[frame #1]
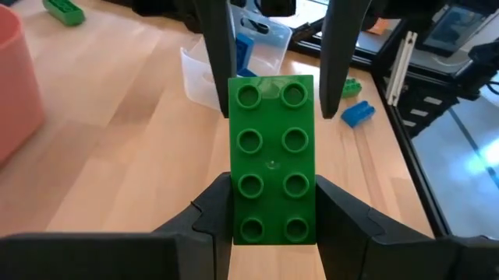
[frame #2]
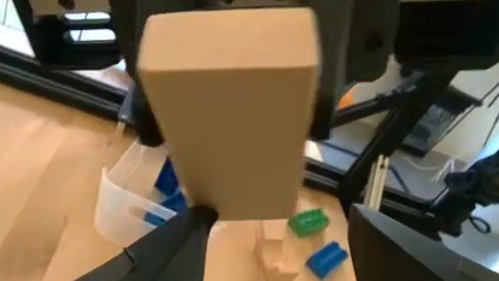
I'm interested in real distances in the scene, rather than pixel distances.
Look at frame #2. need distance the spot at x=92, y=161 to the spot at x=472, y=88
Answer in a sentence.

I'd say 3.902 meters.

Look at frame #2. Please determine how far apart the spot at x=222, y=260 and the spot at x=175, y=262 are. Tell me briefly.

Somewhere around 0.451 meters.

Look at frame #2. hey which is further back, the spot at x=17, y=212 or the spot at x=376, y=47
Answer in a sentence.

That's the spot at x=17, y=212.

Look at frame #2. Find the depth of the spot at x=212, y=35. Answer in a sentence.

It's about 0.082 meters away.

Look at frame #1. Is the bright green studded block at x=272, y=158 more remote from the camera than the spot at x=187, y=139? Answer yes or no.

No

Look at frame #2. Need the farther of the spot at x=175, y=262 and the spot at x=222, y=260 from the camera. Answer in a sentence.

The spot at x=222, y=260 lies farther out.

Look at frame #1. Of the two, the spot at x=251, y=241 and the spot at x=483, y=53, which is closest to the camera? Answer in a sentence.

That would be the spot at x=251, y=241.

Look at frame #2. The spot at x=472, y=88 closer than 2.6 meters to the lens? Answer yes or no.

No

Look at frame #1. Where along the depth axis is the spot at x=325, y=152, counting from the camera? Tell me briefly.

Maybe 0.424 meters.

